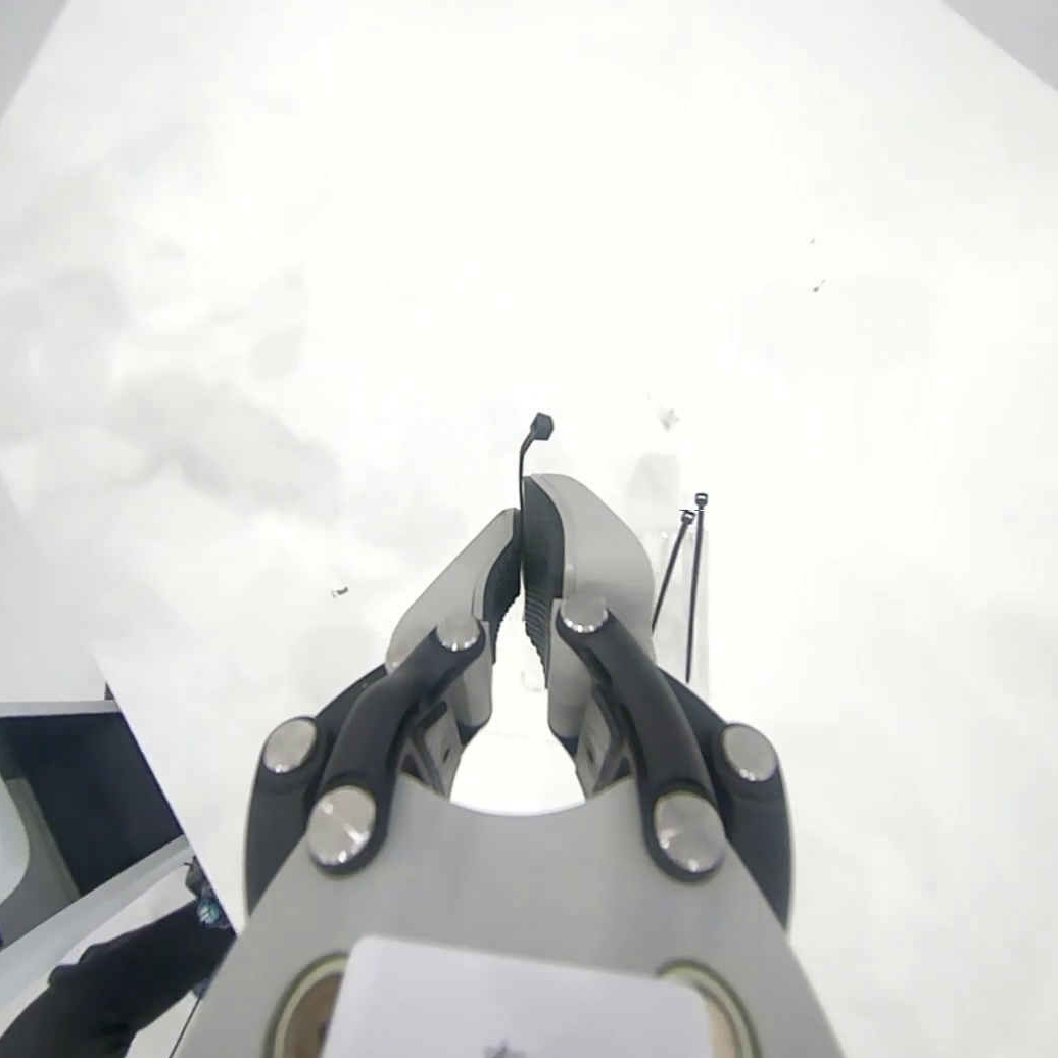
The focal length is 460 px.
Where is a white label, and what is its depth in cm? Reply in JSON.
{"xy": [419, 1009], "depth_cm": 4.6}
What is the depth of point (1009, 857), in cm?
17.9
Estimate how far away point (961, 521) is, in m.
0.18
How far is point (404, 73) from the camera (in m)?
0.25
